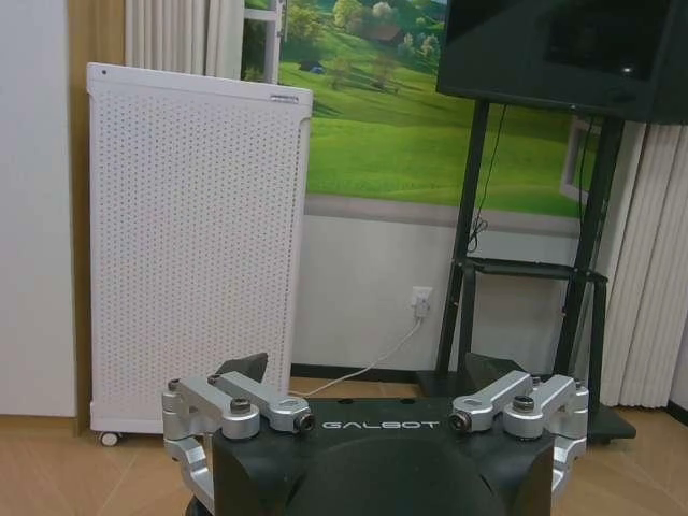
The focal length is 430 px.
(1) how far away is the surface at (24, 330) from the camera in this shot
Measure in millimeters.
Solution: ~1174 millimeters.
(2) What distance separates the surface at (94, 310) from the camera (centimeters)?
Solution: ~115.4 centimeters.
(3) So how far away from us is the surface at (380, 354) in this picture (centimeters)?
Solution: ~181.1 centimeters.
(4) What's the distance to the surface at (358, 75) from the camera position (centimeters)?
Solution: ~157.8 centimeters.
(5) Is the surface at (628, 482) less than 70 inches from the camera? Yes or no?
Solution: Yes.
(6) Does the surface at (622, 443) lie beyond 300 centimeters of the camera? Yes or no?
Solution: No.
